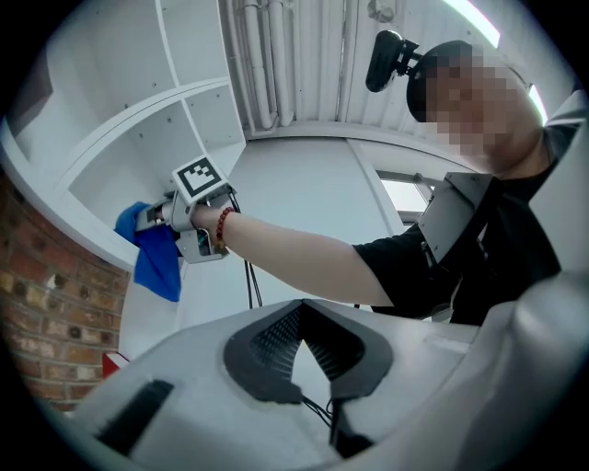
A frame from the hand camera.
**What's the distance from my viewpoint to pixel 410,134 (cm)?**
Close to 123.8 centimeters.

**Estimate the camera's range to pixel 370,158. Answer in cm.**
Its depth is about 135.6 centimeters.

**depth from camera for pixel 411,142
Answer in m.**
1.170 meters or so.

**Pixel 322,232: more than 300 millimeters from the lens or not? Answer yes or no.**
yes

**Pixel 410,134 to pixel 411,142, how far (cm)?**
Just about 21.7 centimeters.

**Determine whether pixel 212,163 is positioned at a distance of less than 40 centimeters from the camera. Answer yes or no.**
yes

